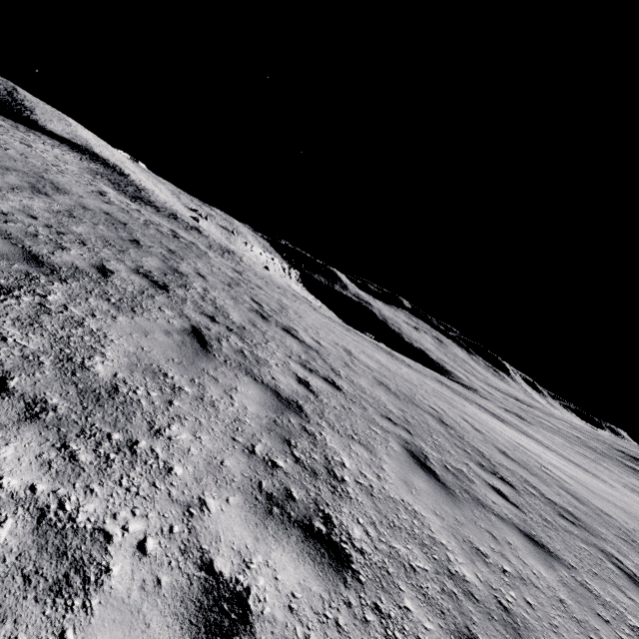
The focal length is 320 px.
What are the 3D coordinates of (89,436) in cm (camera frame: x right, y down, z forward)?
(-168, 85, 233)

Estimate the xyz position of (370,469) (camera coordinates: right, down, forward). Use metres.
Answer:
(0.66, 1.92, 4.09)

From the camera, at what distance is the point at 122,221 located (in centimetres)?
1095

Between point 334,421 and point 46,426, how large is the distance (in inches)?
139

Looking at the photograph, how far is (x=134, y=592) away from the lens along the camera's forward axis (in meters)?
1.58

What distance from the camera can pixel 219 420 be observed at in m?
3.34

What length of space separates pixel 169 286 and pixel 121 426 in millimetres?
4942

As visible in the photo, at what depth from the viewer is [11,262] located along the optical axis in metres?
4.20

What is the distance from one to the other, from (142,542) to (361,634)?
147 cm

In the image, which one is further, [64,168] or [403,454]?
[64,168]

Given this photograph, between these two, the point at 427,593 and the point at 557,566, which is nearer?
the point at 427,593

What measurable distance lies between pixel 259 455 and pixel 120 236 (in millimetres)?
8355

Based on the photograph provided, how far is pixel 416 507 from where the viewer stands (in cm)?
381

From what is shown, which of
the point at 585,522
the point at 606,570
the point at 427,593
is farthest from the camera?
the point at 585,522

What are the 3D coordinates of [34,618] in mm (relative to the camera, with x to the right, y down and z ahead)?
(-1174, 1232, 1316)

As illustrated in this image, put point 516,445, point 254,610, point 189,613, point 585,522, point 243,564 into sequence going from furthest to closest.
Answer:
point 516,445 > point 585,522 > point 243,564 > point 254,610 > point 189,613

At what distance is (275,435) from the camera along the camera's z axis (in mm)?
3631

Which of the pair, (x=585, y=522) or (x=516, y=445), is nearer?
(x=585, y=522)

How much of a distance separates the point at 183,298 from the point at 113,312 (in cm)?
230

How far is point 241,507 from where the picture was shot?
8.04 ft

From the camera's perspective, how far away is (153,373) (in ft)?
11.5

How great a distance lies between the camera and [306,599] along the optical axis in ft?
6.65

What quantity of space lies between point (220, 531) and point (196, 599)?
467 mm
